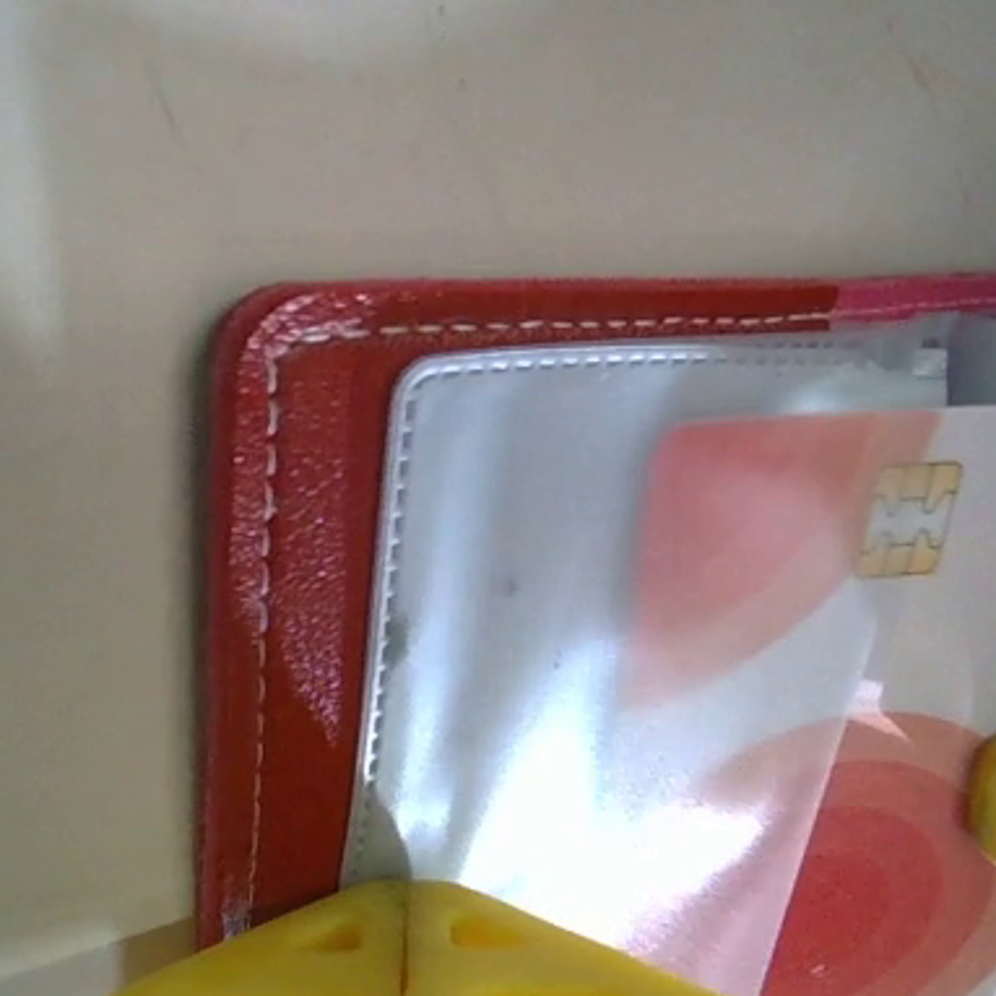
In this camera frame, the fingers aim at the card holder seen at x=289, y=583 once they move up.
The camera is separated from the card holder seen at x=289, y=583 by 73 millimetres.
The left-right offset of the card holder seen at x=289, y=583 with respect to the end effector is 9 millimetres to the left.
